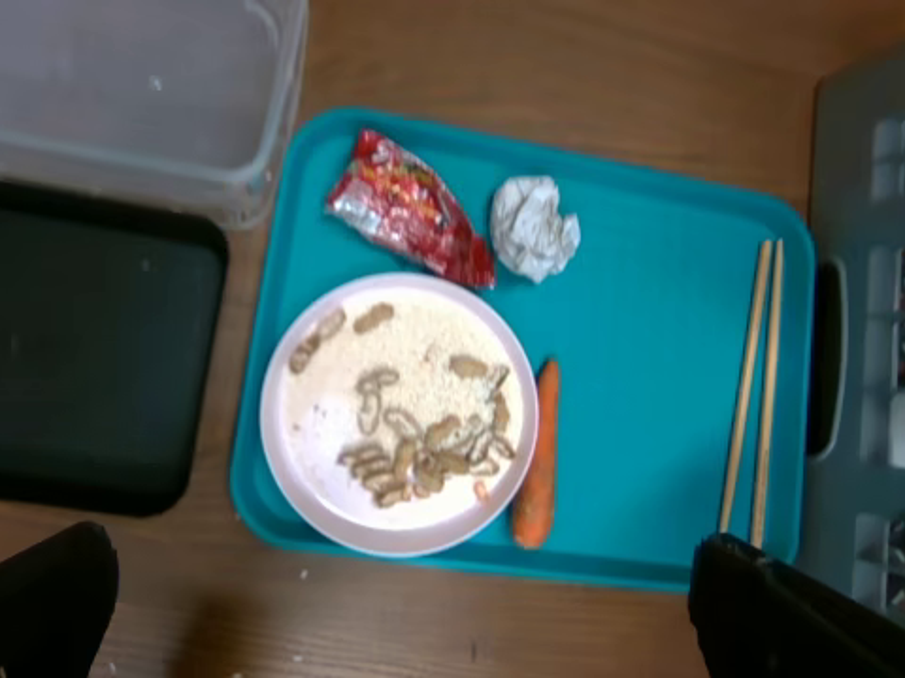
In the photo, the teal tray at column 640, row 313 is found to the right of the gripper.
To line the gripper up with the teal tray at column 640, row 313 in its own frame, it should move 7.0 inches right and 4.4 inches down.
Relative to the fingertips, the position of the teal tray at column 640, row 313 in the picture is higher.
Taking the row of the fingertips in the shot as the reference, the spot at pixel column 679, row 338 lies above it.
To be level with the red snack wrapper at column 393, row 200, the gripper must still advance 13.8 inches.
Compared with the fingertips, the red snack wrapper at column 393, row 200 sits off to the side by 0.4 inches left.
